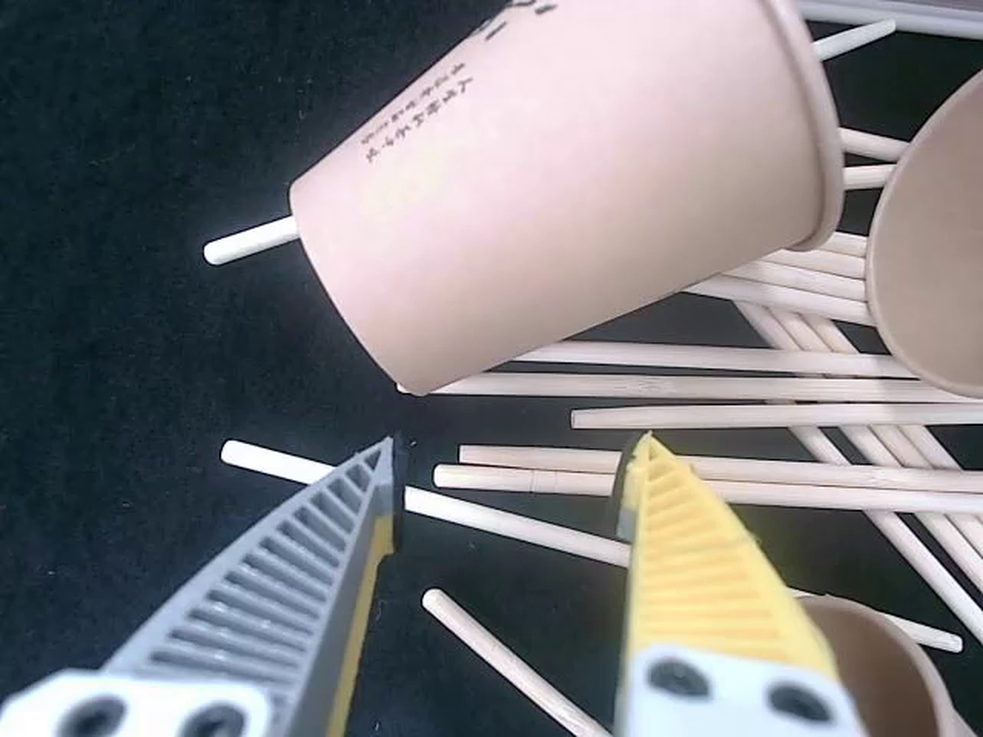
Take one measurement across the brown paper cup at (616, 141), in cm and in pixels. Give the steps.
True span ≈ 9.4 cm
Edge pixels: (310, 258), (819, 65)
Apparent span = √((819 - 310)² + (258 - 65)²) = 544 px
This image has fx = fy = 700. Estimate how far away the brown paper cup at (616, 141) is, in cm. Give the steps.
Depth = focal length · true span / apparent span = 700 · 9.4 / 544 = 12.1 cm
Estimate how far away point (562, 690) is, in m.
0.175
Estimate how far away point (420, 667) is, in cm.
17.5
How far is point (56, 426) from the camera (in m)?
0.176
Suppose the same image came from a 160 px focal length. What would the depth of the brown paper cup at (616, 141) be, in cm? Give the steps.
Depth = focal length · true span / apparent span = 160 · 9.4 / 544 = 2.8 cm
